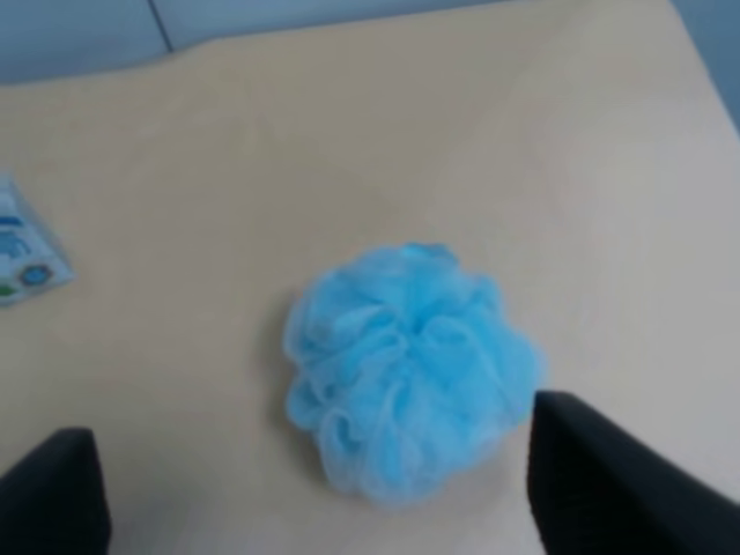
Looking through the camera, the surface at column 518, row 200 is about 19.8 inches away.
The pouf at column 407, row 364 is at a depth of 13.7 inches.
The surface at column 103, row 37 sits 23.6 inches from the camera.
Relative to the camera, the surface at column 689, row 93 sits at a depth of 21.2 inches.
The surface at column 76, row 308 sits 19.0 inches from the camera.
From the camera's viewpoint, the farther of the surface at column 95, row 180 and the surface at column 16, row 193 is the surface at column 95, row 180.
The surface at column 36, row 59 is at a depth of 24.1 inches.
